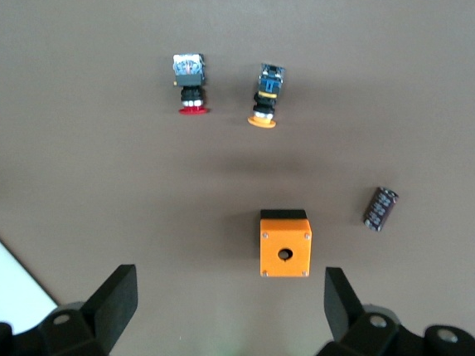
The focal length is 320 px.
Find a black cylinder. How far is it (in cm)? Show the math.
Position in the image: (380, 209)
Edges: (370, 228), (389, 189)
Apparent size = sqrt((389 - 370)^2 + (228 - 189)^2) = 43 px
Real size: about 6.6 cm
Depth = focal length * real size / apparent size = 320 * 6.6 / 43 = 49.1 cm
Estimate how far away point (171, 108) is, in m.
0.452
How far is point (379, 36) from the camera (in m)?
0.416
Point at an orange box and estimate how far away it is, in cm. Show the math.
Position in the image: (285, 243)
Edges: (285, 209), (285, 276)
Apparent size = 276 - 209 = 67 px
Real size: about 9.9 cm
Depth = focal length * real size / apparent size = 320 * 9.9 / 67 = 47.3 cm
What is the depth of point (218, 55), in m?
0.426
